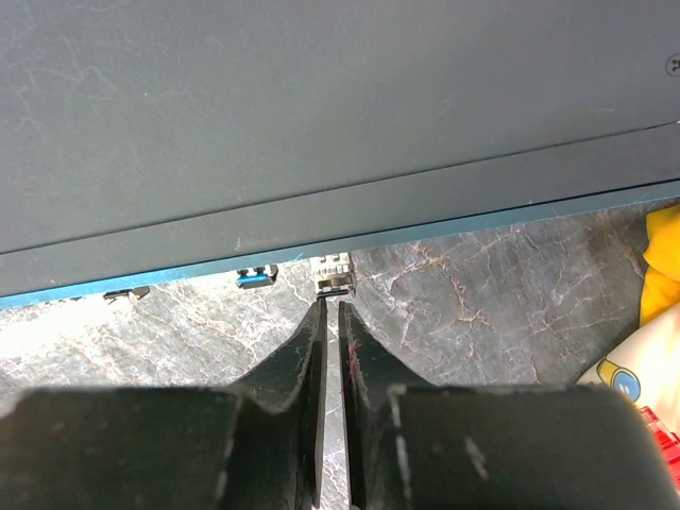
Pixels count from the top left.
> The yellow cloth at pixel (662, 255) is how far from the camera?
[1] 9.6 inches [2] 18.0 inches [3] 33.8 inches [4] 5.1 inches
4
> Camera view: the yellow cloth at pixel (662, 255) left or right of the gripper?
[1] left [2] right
2
